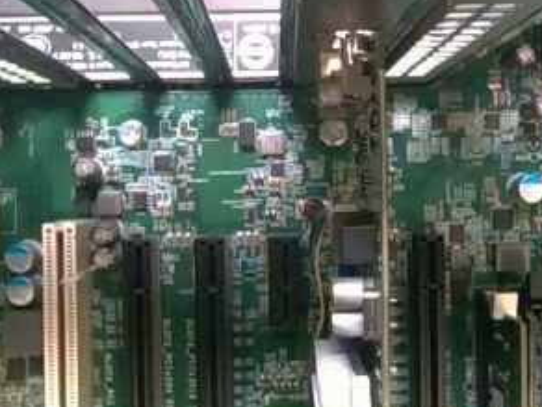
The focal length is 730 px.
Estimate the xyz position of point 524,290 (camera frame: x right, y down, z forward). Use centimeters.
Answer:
(7.0, 2.4, 20.1)

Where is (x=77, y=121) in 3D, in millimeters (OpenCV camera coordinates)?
(-56, -24, 213)

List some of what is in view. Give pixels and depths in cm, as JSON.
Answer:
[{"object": "gpu", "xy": [351, 335], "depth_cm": 15.3}]

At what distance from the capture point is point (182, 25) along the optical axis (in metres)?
0.133

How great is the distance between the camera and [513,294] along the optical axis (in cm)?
19.3

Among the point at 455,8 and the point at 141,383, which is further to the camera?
the point at 141,383

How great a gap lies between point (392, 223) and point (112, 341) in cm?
8.8

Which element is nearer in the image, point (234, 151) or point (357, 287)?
point (357, 287)

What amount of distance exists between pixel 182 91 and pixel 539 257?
11.5cm

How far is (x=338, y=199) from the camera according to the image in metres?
0.213

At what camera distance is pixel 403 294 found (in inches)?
8.31

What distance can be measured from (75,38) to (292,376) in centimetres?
11.7

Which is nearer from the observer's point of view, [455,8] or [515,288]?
[455,8]

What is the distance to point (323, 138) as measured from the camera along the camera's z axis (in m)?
0.213

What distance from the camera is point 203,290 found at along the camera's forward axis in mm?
212

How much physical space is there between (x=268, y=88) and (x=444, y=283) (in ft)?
0.250

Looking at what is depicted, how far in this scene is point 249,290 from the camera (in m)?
0.213

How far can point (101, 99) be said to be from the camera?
213mm
